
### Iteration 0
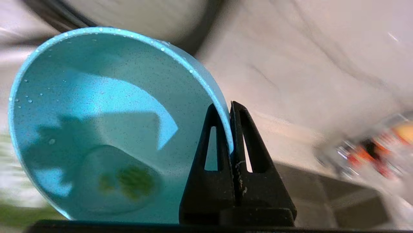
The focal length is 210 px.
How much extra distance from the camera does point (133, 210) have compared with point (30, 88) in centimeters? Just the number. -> 3.2
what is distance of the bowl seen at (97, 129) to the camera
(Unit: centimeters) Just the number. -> 15.3
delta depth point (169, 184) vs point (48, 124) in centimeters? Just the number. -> 2.8
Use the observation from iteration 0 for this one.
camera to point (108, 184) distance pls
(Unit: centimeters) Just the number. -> 14.6
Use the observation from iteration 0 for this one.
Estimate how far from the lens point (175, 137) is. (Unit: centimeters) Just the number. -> 15.6

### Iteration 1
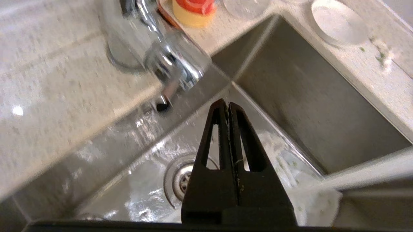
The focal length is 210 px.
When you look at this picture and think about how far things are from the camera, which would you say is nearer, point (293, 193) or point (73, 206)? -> point (73, 206)
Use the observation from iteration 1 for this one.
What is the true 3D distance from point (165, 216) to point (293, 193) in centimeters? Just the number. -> 28.4
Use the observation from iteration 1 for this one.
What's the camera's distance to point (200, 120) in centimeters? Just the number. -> 47.5
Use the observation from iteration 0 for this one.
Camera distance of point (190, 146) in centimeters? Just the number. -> 15.6
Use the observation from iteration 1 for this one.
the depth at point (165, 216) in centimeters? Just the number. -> 38.2
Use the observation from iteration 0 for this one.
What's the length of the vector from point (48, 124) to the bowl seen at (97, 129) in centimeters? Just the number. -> 3.0
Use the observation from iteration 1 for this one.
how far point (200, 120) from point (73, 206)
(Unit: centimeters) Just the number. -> 28.2
